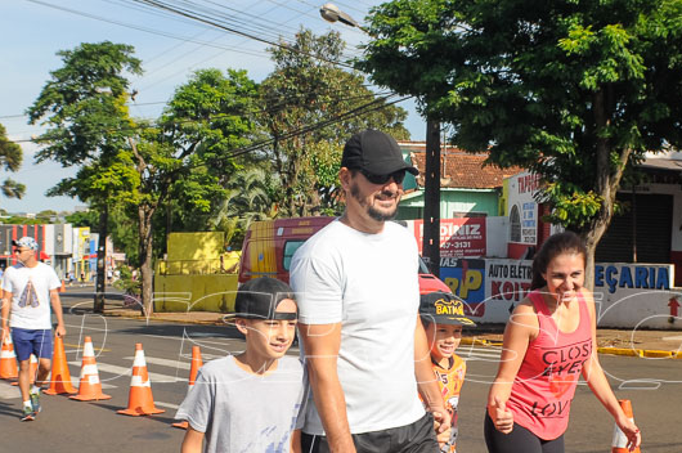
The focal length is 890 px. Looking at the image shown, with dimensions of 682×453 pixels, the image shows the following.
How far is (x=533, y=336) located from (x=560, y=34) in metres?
14.2

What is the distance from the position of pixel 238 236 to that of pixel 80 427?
31.8 metres

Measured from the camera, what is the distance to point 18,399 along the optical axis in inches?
455

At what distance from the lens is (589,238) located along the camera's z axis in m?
18.7

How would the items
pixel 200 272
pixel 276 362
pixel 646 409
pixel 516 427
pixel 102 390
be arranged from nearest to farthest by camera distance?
pixel 276 362
pixel 516 427
pixel 646 409
pixel 102 390
pixel 200 272

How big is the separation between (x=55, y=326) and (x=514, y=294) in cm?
1485

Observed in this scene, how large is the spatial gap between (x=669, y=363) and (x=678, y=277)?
11.8 m

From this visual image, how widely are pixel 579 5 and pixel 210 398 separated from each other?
1547 cm

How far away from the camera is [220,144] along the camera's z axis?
37.4 metres

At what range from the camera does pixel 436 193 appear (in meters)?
21.5

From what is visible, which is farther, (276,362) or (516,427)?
(516,427)

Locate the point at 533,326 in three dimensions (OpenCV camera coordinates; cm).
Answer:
(88, 46, 403)

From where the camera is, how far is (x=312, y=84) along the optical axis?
121 feet

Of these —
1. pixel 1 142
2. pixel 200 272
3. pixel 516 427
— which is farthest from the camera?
pixel 1 142

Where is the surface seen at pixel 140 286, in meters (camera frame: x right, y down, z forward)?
(-9.36, 2.83, 41.82)

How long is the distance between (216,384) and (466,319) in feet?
4.81

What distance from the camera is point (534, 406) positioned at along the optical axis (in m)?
3.98

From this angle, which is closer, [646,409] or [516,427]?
[516,427]

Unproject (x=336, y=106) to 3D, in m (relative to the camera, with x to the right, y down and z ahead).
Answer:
(-0.17, -4.86, 36.54)

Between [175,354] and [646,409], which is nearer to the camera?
[646,409]

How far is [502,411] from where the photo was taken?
385cm

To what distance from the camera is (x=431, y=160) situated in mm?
21273

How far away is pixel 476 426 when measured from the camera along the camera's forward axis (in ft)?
29.6
